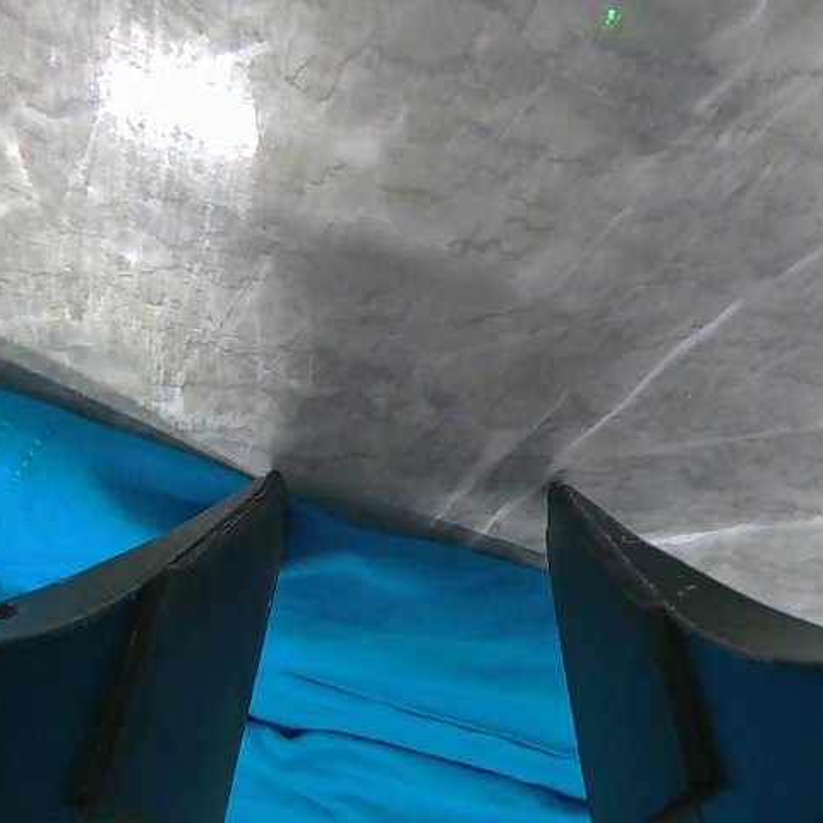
What distance is the cloth near [393, 652] from the robot's fingertips? I need it in cm. No need to be exact. Reply in plain English.
The straight-line distance between the gripper tips and the cloth near [393, 652] is 5 centimeters.
